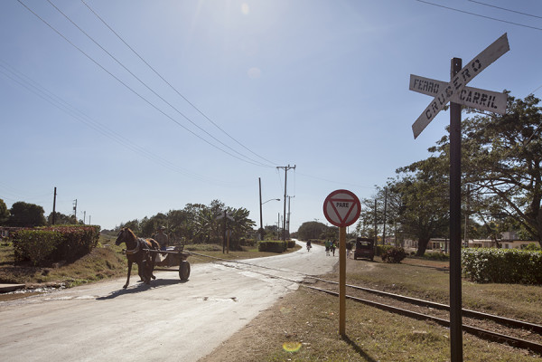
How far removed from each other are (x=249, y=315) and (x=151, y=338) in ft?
9.27

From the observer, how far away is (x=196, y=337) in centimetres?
655

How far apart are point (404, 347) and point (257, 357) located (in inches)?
93.1

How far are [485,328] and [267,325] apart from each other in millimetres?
4781

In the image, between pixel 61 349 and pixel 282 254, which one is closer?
pixel 61 349

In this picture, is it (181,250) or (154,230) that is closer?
(181,250)

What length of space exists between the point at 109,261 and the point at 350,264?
17.9m

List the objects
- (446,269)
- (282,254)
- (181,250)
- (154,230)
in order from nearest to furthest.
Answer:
1. (181,250)
2. (446,269)
3. (282,254)
4. (154,230)

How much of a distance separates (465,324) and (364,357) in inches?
174

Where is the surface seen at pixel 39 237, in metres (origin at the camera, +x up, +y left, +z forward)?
(-2.12, 8.71, 13.67)

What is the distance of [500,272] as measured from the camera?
49.5 feet

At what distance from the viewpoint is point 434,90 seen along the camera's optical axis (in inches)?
149

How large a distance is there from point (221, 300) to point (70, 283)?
249 inches

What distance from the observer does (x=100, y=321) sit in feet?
24.1

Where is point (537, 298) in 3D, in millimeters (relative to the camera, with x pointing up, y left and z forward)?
(-3426, -7792, 10656)

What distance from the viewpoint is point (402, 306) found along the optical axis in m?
10.7

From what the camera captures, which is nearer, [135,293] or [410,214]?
[135,293]

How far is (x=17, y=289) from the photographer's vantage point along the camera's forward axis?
37.7 ft

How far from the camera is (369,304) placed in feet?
34.5

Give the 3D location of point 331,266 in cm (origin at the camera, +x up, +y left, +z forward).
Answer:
(-631, -451, 2691)

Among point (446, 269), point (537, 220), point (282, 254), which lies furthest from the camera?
point (282, 254)

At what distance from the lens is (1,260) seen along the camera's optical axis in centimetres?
1416

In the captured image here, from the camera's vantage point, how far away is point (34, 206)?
75.2 metres
